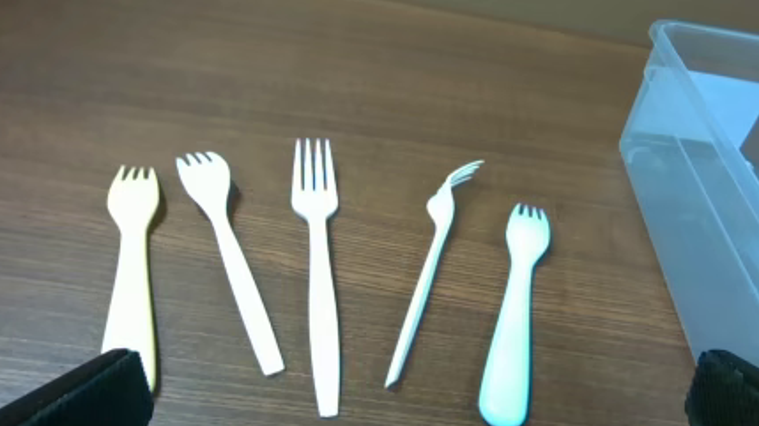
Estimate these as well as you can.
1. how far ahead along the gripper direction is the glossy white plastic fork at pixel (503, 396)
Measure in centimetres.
11.8 centimetres
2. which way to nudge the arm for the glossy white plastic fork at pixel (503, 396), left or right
right
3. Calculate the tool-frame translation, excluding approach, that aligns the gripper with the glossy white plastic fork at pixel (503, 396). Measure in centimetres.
right by 3.7 centimetres, down by 13.2 centimetres
